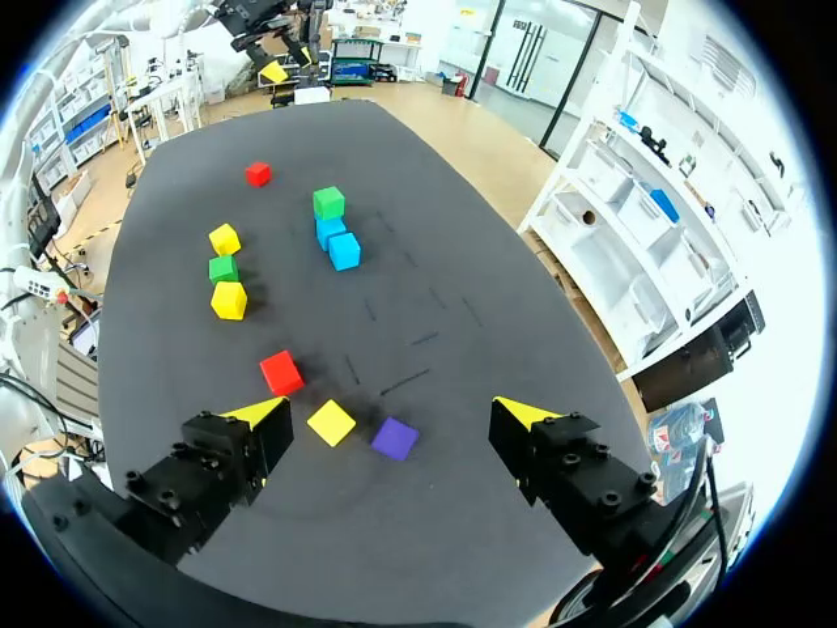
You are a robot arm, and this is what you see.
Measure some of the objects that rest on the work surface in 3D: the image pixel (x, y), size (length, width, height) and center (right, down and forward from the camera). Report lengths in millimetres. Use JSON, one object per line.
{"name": "red cube", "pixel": [283, 377], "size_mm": [35, 31, 29], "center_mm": [-125, 61, 232]}

